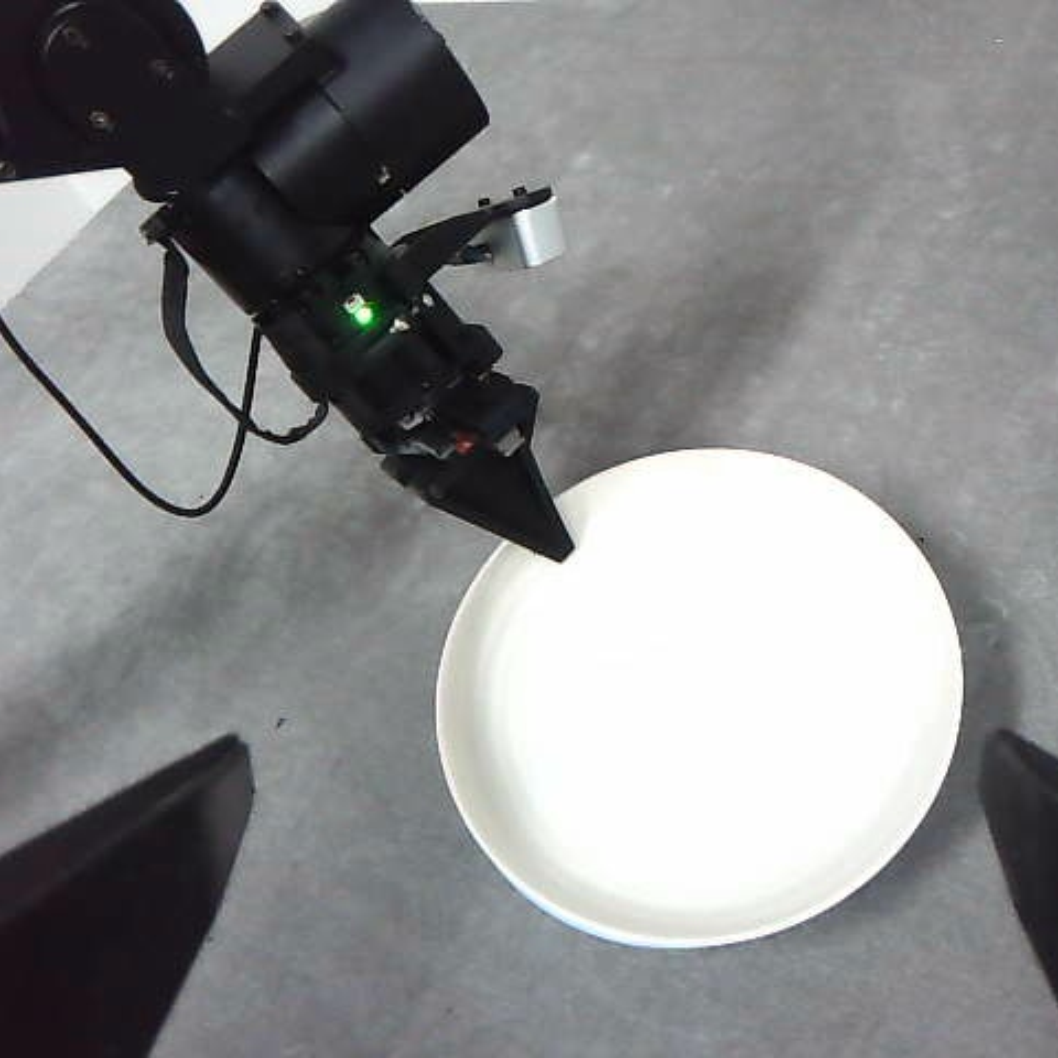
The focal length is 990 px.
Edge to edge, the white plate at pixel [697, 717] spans 8 inches.
